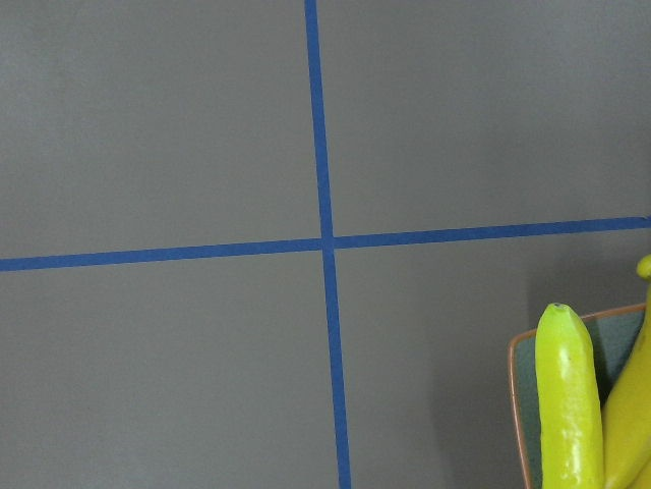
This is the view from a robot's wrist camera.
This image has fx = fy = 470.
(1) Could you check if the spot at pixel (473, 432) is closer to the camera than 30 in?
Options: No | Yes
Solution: Yes
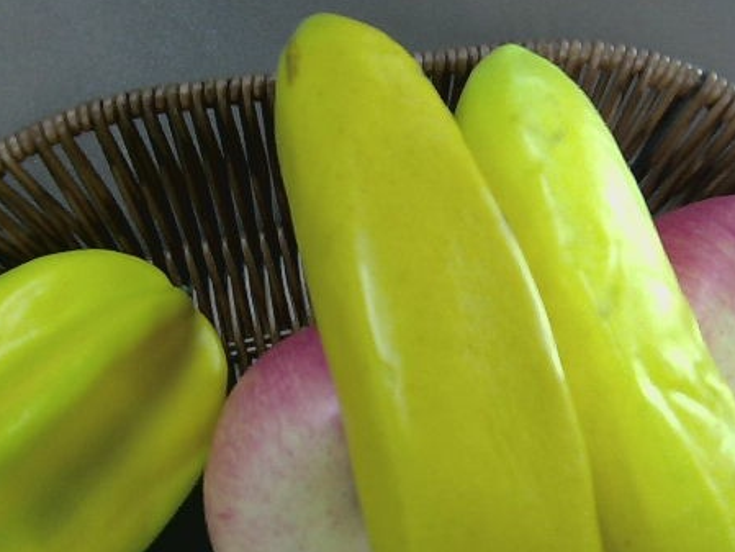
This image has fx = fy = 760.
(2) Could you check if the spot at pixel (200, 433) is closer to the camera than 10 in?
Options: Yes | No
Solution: Yes
